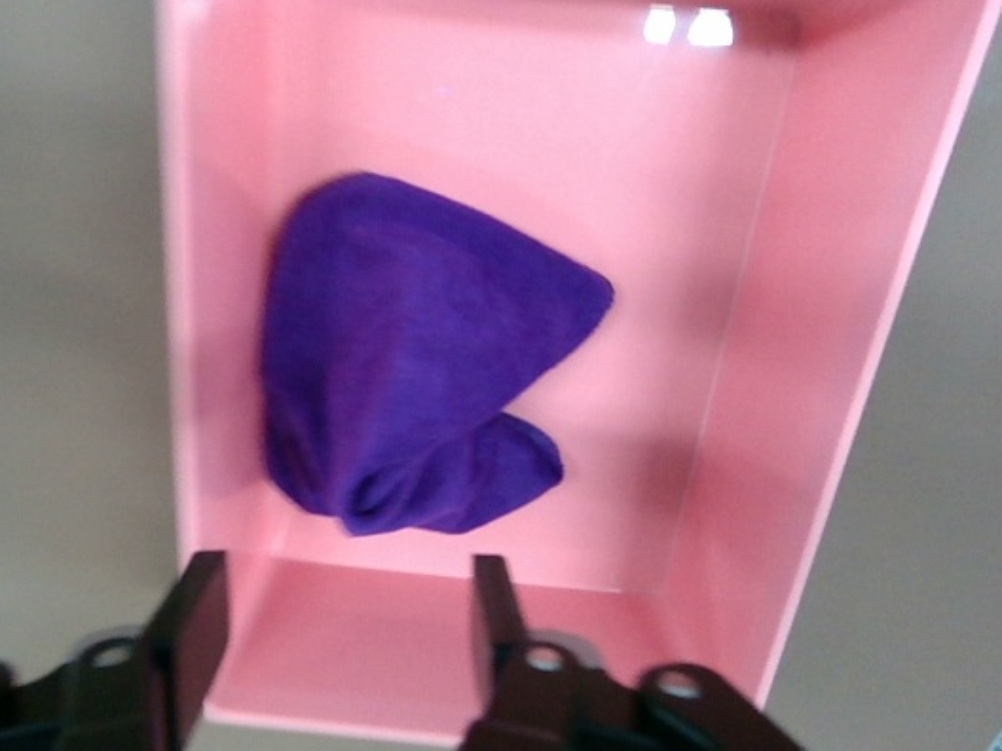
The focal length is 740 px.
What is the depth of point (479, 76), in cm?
31.4
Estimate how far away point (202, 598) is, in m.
0.137
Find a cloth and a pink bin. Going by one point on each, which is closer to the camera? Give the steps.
Cloth: at (410, 351), depth: about 29.4 cm
Pink bin: at (854, 304), depth: about 25.4 cm
Comparison: 25.4 < 29.4
Closer: pink bin
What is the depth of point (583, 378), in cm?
36.2
